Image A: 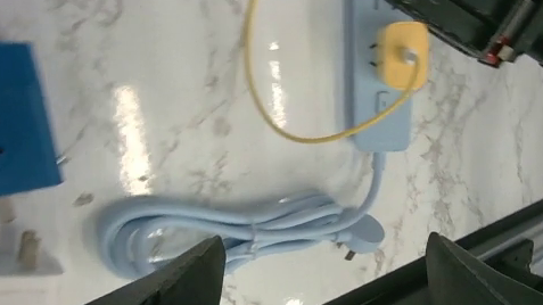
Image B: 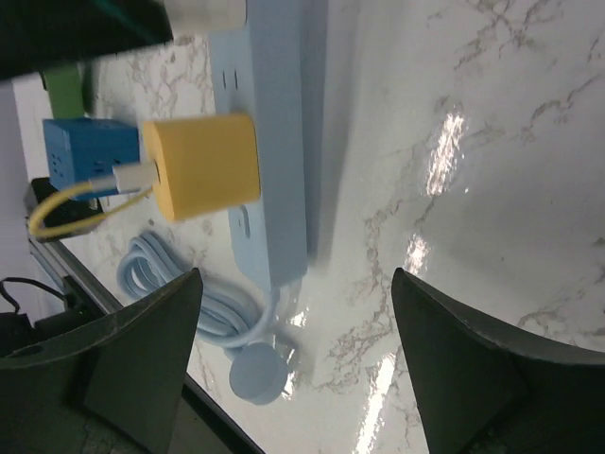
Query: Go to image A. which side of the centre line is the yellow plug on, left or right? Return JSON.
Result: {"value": "right"}
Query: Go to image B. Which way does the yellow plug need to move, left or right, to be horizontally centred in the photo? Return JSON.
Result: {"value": "right"}
